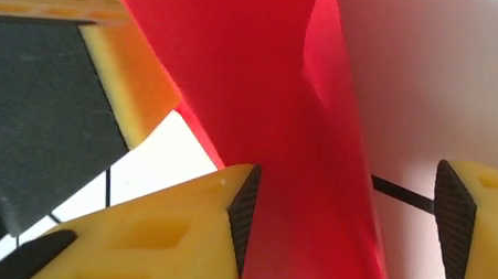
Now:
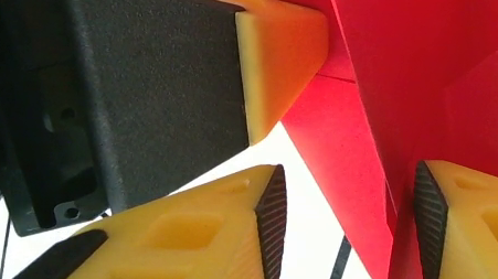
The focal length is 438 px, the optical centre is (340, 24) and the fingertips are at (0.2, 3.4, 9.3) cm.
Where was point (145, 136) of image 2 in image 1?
[18, 153]
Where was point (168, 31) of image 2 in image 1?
[15, 53]
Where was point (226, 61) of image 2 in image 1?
[83, 73]
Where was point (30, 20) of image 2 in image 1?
out of view
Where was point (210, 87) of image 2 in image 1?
[73, 100]
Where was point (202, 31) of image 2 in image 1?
[50, 48]
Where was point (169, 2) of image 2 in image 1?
[10, 27]
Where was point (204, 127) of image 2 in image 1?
[77, 137]
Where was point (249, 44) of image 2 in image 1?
[102, 54]
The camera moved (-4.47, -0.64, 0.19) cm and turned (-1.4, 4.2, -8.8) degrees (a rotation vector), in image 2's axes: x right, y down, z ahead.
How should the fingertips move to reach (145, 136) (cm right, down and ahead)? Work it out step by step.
Same point in image 1: (18, 153)
Lens distortion: small
With the camera's turn undone = (18, 153) rotated by (1.4, -4.2, 8.8) degrees = (-49, 93)
Shift in x = -49 - 145 = -194 px
Pixels from centre = -49 - 340 = -389 px
Depth = (focal length × move right - pixels from centre × move ahead) / shift = (438 × (-4.47) - (-389) × 0.19) / (-194) = (-1957.86 - (-73.91)) / (-194) = -1883.95 / (-194) = 9.7 cm
Right of the camera = (x - centre x) × depth / focal length = (145 - 340) × 9.7 / 438 = -4.3 cm
Down from the camera = (y - centre y) × depth / focal length = (136 - 24) × 9.7 / 438 = 2.5 cm
From the fingertips = (right, down, depth) - fingertips = (-4.3, 2.5, 9.7) - (0.2, 3.4, 9.3) = (-4.5, -0.9, 0.4) cm
Between the fingers? maybe
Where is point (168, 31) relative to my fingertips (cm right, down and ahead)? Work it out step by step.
Same point in image 1: (15, 53)
Lens distortion: small
With the camera's turn undone = (15, 53) rotated by (1.4, -4.2, 8.8) degrees = (-38, -12)
Shift in x = -38 - 168 = -206 px
Pixels from centre = -38 - 340 = -378 px
Depth = (focal length × move right - pixels from centre × move ahead) / shift = (438 × (-4.47) - (-378) × 0.19) / (-206) = (-1957.86 - (-71.82)) / (-206) = -1886.04 / (-206) = 9.2 cm
Right of the camera = (x - centre x) × depth / focal length = (168 - 340) × 9.2 / 438 = -3.6 cm
Down from the camera = (y - centre y) × depth / focal length = (31 - 24) × 9.2 / 438 = 0.1 cm
From the fingertips = (right, down, depth) - fingertips = (-3.6, 0.1, 9.2) - (0.2, 3.4, 9.3) = (-3.8, -3.3, -0.1) cm
Between the fingers? no
